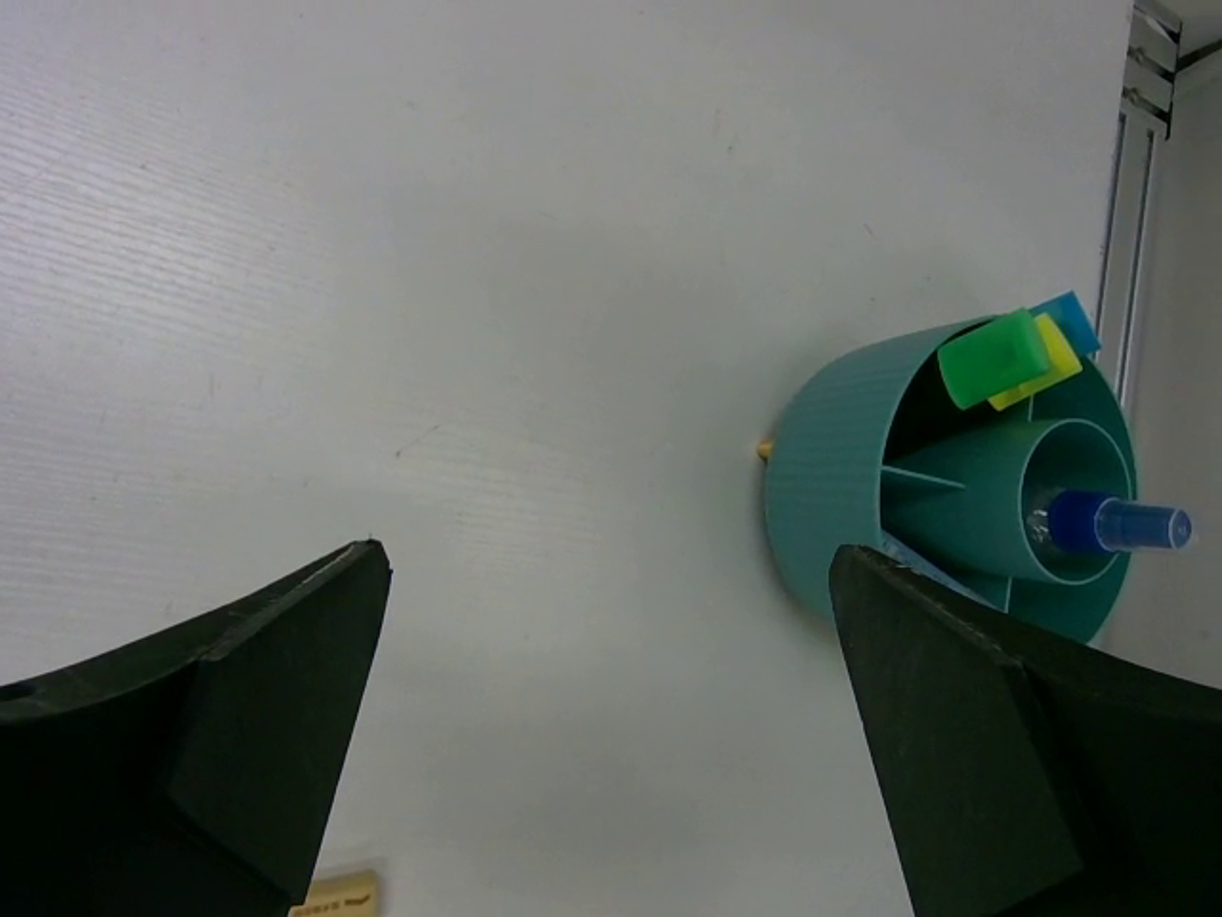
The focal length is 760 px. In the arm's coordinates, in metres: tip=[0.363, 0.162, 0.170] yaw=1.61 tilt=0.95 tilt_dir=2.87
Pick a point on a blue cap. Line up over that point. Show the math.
Blue cap: pixel (1062, 310)
Where the gripper would land: (451, 521)
Error right in the image ≈ 0.208 m
Error up in the image ≈ 0.079 m
Image right, in the arm's axes = (cos(yaw), sin(yaw)) = (cos(1.61), sin(1.61)) = (-0.039, 0.999)
Image up, in the arm's axes = (-sin(yaw), cos(yaw)) = (-0.999, -0.039)
Move = error right × image right + error up × image up = 0.208 × (-0.039, 0.999) + 0.079 × (-0.999, -0.039) = (-0.087, 0.205) m
Target = tip + move = (0.363, 0.162) + (-0.087, 0.205) = (0.276, 0.367) m
Length of the move = √((-0.087)² + 0.205²) = 0.223 m
Already lined up (within 0.02 m)? 0.223 ≥ 0.02, so no
